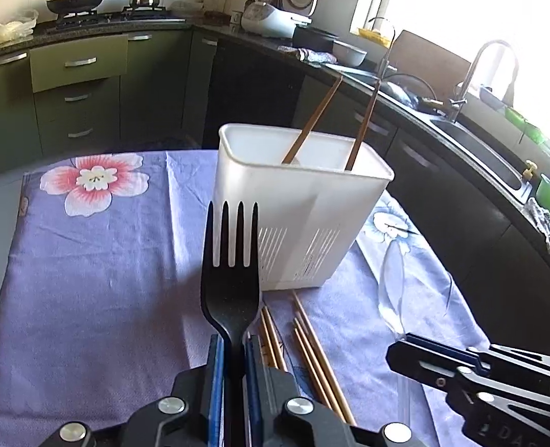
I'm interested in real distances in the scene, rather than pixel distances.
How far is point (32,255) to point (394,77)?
roughly 138.9 centimeters

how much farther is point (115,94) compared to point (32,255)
116.2 centimeters.

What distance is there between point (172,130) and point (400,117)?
About 146.1 centimeters, straight-line.

